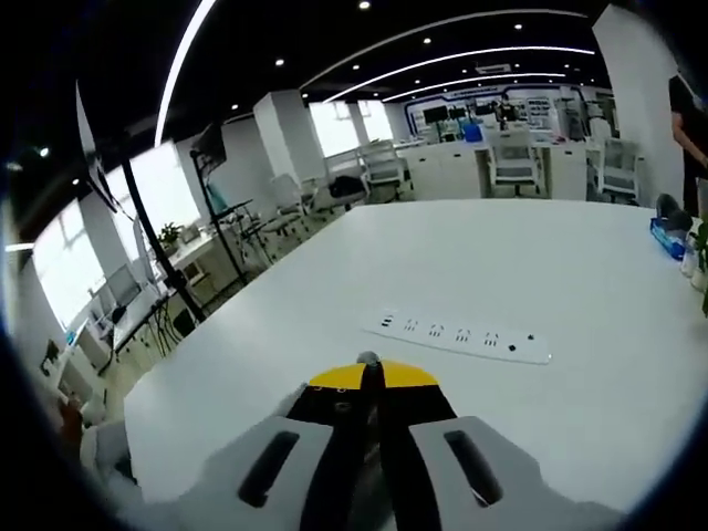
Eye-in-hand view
### what is distance of pixel (554, 263) to the camera
A rough figure will do.
~0.4 m.

### How much further from the camera does pixel (493, 123) appear to be than pixel (493, 149)? A rough figure will do.
~0.4 m.

### How much more distant than pixel (555, 180) is pixel (330, 187)? A rough figure will do.
~0.9 m.

### What's the distance between pixel (555, 180) and pixel (493, 149)? A rough figure will do.
~0.7 m.

### Out of pixel (427, 254) and pixel (343, 105), which is closer in?
Pixel (427, 254).

